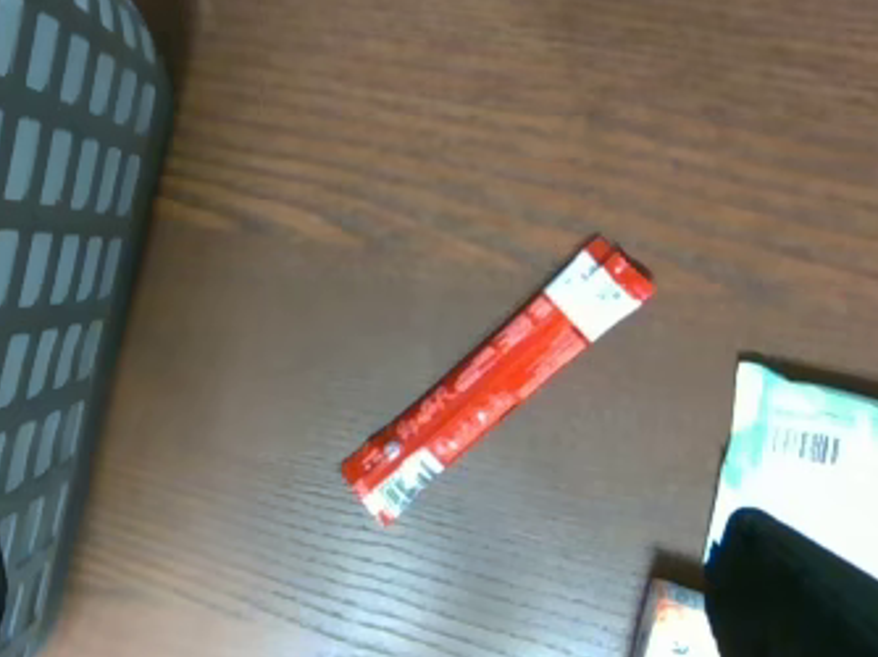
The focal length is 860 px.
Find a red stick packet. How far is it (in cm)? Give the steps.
Position in the image: (595, 293)
Endpoints: (362, 499), (629, 261)
Size in pixels = √((629 - 362)² + (499 - 261)²) = 358 px
Actual size ≈ 15.8 cm
Distance = focal length × actual size / size in pixels = 860 × 15.8 / 358 = 38.0 cm
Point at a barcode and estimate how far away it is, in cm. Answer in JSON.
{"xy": [805, 445], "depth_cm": 33.4}
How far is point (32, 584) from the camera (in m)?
0.365
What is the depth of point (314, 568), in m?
0.395
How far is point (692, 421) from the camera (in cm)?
36.0
